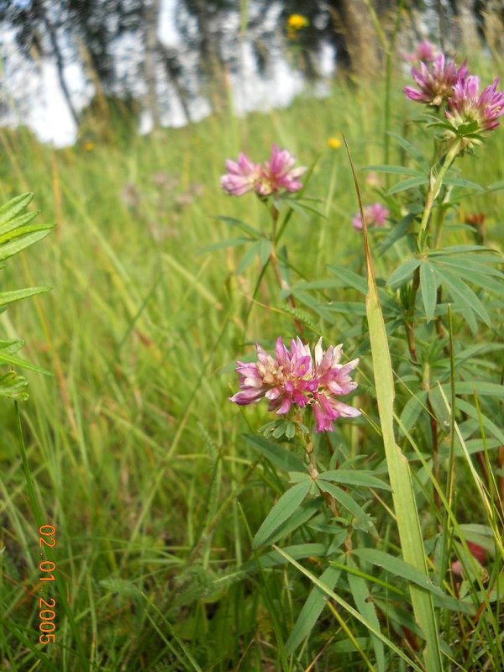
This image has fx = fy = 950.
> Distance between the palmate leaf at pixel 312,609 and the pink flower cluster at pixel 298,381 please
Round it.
Around 7 cm.
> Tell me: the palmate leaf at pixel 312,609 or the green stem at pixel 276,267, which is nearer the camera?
The palmate leaf.
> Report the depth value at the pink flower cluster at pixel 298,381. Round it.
Around 28 cm.
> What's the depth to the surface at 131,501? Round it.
Around 43 cm.
